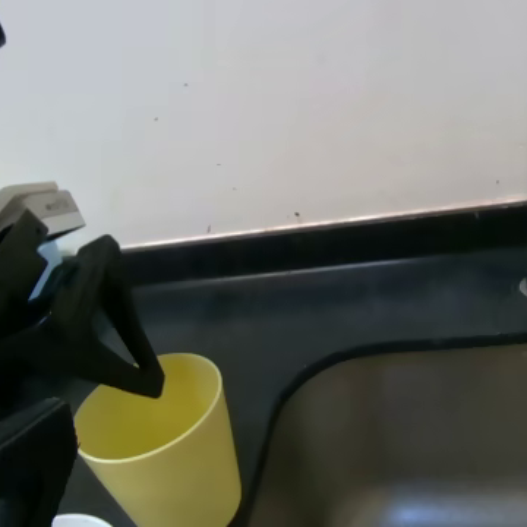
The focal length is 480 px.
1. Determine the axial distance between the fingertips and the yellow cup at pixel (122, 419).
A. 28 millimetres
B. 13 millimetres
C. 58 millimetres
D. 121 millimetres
D
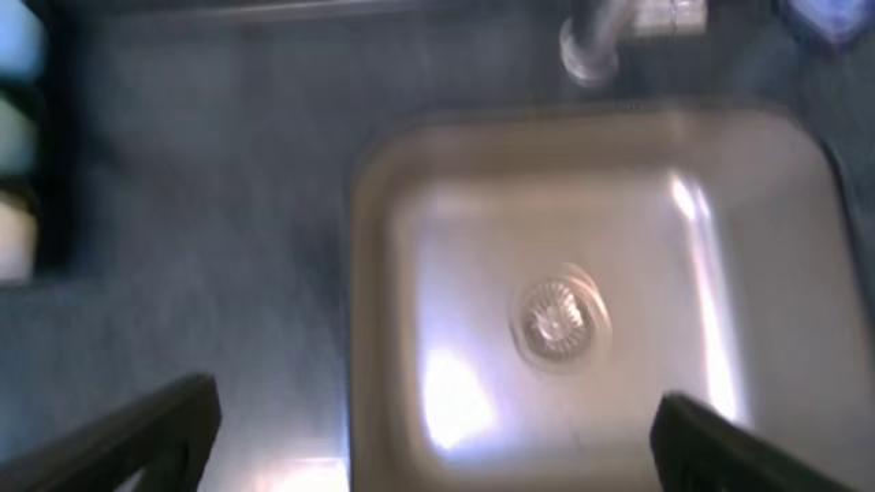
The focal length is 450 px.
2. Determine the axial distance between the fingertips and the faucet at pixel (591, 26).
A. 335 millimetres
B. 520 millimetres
A
